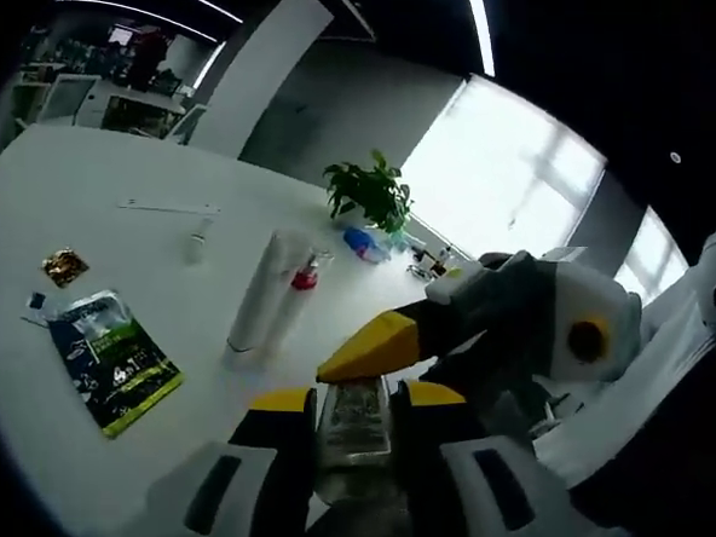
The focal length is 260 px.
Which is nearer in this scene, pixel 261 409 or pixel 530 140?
pixel 261 409

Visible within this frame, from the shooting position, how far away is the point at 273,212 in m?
0.77

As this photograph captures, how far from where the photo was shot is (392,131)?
251.5cm

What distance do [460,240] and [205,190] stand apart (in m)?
2.23

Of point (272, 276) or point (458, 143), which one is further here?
point (458, 143)

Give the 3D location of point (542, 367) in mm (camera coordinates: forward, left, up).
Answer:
(120, -115, -62)

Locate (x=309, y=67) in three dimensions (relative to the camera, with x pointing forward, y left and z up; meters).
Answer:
(2.975, 0.749, 3.089)

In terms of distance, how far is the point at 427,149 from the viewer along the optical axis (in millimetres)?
2410

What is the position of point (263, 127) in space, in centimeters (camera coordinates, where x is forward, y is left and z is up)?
(336.8, 148.6, 220.2)

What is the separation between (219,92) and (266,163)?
1447 mm

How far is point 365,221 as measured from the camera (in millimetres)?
1025

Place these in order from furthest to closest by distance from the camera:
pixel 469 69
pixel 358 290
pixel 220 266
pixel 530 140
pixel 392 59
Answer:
pixel 392 59 > pixel 469 69 > pixel 530 140 > pixel 358 290 > pixel 220 266

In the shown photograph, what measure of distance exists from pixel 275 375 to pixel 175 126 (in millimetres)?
1832

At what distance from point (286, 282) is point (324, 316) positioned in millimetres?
245

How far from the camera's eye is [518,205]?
2.04m

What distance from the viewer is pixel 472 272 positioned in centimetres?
11.7

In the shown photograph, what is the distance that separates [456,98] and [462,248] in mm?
1673

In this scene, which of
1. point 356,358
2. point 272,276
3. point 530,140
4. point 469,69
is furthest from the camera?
point 469,69

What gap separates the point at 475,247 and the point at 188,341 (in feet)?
7.97

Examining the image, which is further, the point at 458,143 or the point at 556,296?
the point at 458,143

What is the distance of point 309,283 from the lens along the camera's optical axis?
276mm

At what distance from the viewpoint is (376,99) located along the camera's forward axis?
2566mm

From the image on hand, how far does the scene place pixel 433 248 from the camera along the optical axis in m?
2.38
